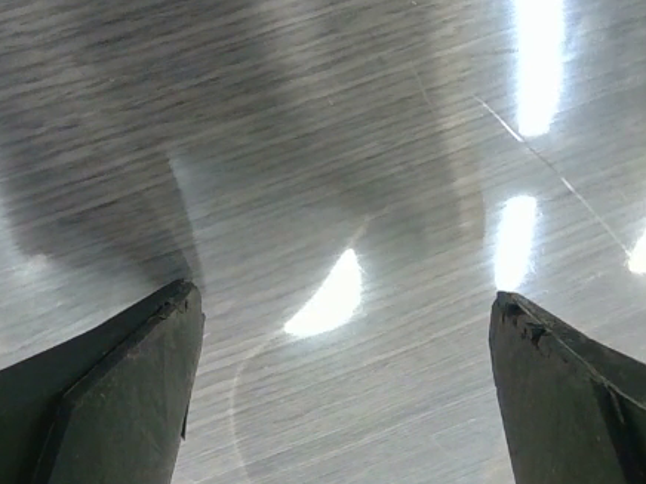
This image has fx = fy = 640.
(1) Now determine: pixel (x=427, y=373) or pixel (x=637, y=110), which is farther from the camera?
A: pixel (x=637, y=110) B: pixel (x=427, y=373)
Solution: B
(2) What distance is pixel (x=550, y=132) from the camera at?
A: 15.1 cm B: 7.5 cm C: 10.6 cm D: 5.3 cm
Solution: A
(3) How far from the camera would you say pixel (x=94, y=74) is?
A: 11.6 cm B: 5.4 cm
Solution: A
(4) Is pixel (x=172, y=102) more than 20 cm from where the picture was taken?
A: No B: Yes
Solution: A
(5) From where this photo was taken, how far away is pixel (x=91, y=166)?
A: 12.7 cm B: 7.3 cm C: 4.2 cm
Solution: A
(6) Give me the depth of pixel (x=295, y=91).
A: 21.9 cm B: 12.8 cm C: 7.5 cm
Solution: B
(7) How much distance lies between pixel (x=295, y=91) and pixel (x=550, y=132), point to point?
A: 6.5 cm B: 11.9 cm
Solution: A
